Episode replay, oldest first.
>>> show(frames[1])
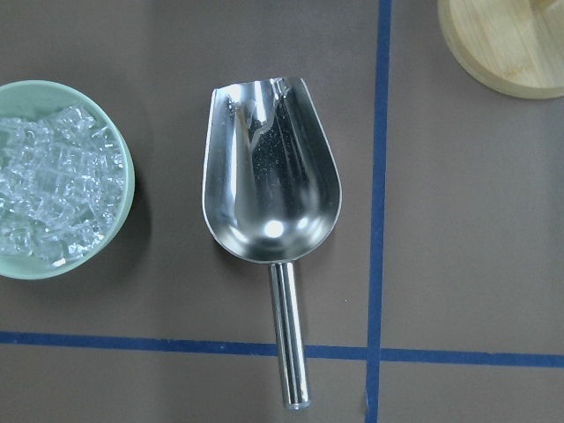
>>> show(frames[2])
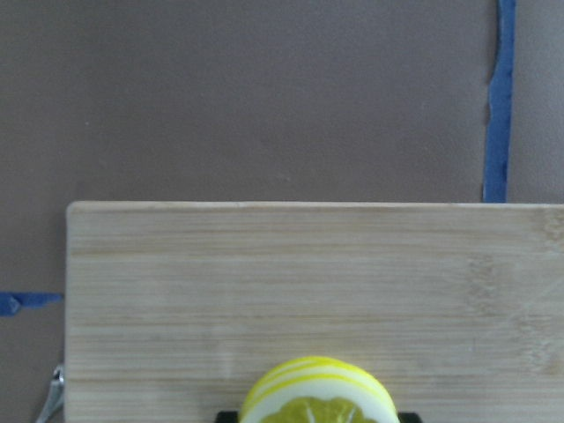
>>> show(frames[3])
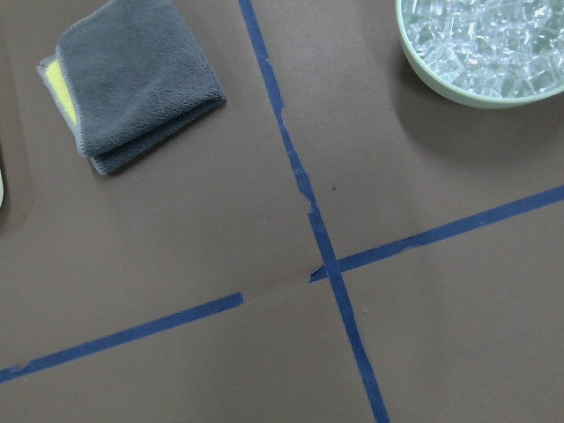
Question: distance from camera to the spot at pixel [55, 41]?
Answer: 36.2 cm

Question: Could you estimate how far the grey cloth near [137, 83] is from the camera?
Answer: 33.0 cm

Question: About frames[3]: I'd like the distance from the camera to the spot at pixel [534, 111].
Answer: 29.9 cm

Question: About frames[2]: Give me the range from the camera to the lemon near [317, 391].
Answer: 12.8 cm

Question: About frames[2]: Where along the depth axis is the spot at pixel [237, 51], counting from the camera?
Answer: 17.0 cm

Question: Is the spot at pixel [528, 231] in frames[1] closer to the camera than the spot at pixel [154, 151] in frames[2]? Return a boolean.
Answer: false

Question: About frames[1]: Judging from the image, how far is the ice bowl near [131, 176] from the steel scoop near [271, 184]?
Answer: 9.8 cm

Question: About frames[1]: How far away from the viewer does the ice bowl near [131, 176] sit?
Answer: 28.0 cm

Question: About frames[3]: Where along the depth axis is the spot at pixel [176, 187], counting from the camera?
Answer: 33.0 cm

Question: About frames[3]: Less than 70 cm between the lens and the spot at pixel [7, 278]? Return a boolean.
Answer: true

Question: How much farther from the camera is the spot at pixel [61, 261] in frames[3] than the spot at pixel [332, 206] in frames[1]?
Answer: 5.3 cm

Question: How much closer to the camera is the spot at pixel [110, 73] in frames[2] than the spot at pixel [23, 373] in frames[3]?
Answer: 16.1 cm

